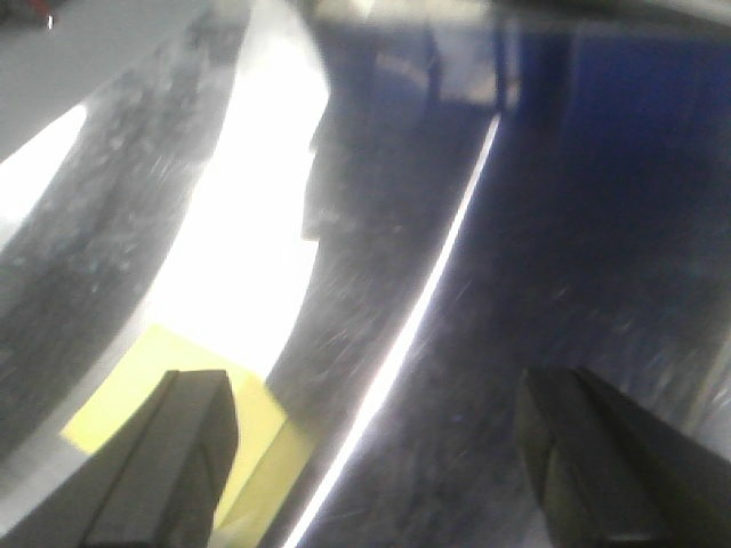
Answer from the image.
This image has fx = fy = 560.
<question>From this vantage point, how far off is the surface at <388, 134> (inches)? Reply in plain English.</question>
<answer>From the viewpoint of this photo, the surface at <388, 134> is 16.4 inches away.</answer>
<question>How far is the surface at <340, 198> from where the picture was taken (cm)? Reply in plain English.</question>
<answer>The surface at <340, 198> lies at roughly 37.9 centimeters from the camera.</answer>
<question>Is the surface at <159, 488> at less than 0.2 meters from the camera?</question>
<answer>yes</answer>
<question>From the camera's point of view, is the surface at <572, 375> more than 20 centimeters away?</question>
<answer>no</answer>
